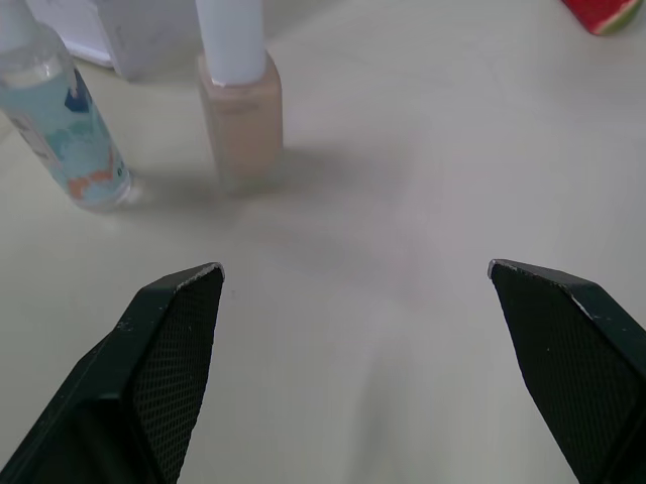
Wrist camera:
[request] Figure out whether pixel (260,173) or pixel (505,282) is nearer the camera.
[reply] pixel (505,282)
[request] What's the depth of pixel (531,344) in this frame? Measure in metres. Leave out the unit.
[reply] 0.083
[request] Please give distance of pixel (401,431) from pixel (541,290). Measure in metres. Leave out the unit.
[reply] 0.103
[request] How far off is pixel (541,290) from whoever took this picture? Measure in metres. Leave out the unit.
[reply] 0.080
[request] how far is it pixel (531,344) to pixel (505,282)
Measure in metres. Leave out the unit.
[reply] 0.017
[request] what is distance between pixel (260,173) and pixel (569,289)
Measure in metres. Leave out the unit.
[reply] 0.176
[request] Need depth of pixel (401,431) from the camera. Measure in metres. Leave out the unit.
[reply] 0.157
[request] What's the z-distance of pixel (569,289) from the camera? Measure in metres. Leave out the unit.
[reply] 0.072
